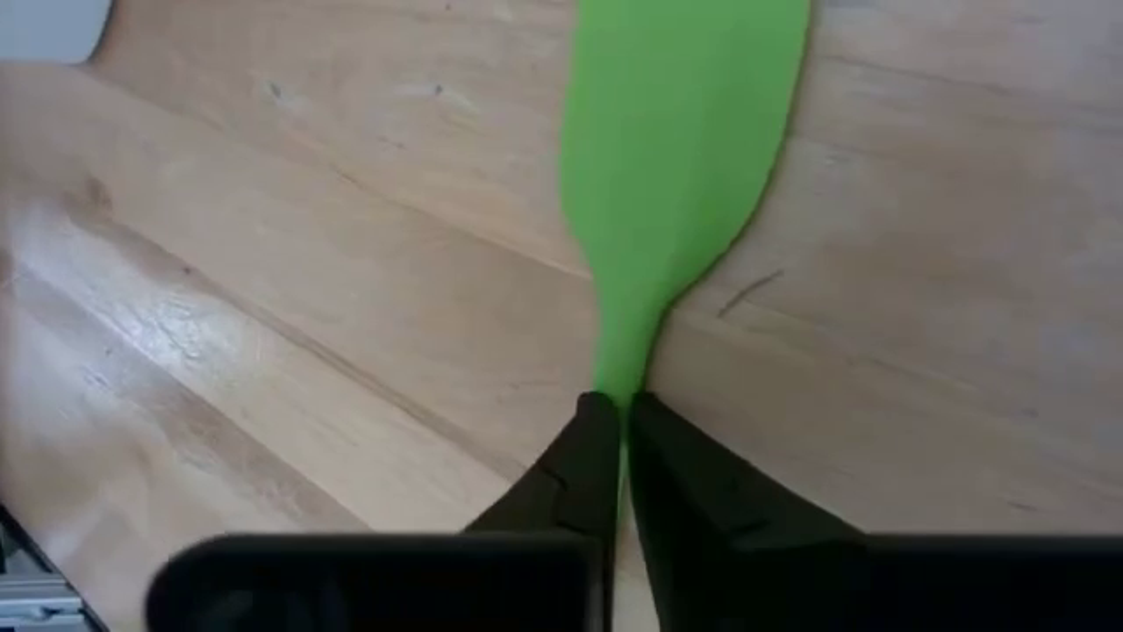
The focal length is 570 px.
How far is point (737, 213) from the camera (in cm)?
8.9
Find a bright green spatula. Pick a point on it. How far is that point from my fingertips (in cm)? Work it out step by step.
Where the fingertips would meet: pixel (619, 417), depth ~ 10.9 cm
Bright green spatula: pixel (685, 76), depth ~ 8.8 cm
Ahead = object depth - fingertip depth = 8.8 - 10.9 = -2.1 cm
Right of the fingertips ~ 0.8 cm
Down from the fingertips ~ -5.7 cm
Straight-line distance = sqrt(ahead**2 + right**2 + down**2) = sqrt((-2.1)**2 + 0.8**2 + (-5.7)**2) = 6.1 cm
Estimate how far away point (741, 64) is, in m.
0.085
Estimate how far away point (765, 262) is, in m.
0.088
